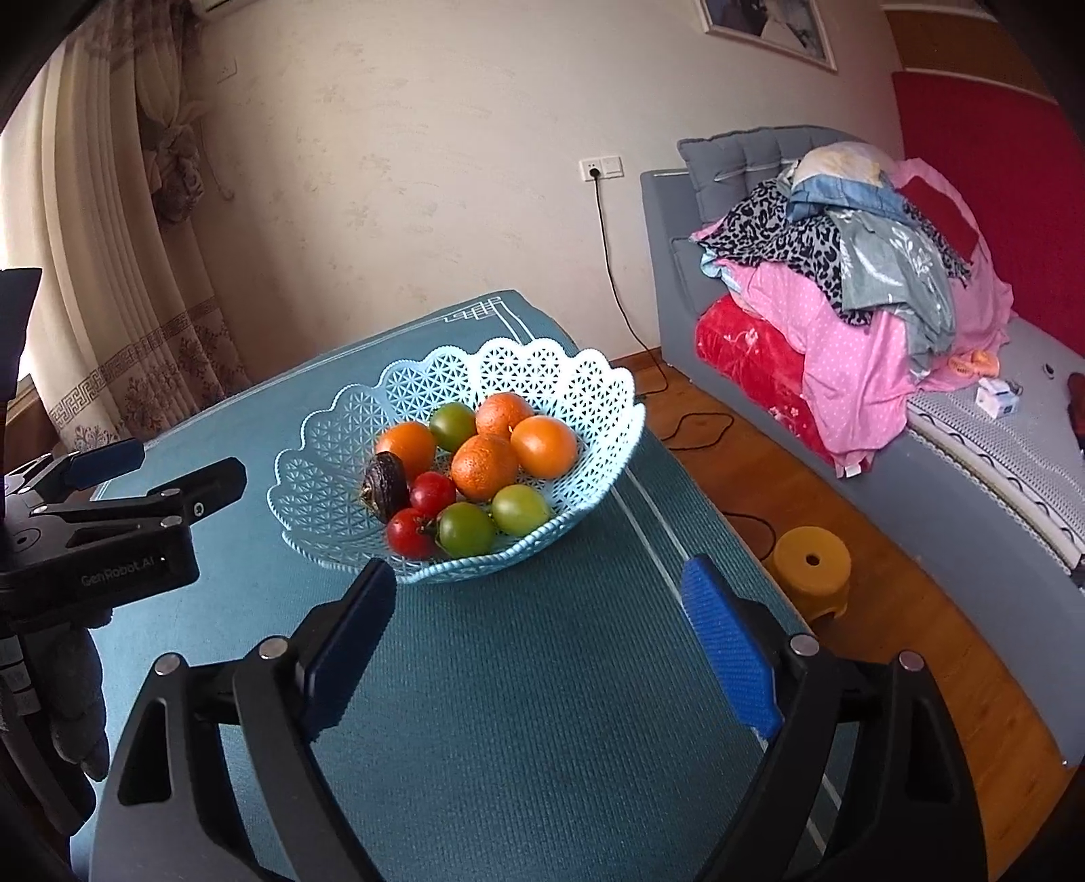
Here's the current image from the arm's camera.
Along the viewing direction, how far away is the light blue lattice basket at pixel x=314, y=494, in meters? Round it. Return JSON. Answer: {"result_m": 0.22}
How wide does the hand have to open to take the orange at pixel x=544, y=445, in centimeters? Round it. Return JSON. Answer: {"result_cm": 3}
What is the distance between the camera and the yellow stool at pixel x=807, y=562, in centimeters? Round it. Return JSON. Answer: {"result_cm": 74}
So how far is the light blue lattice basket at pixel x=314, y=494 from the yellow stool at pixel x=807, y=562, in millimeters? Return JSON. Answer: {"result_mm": 913}
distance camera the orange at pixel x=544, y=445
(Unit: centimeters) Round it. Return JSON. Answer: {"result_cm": 23}
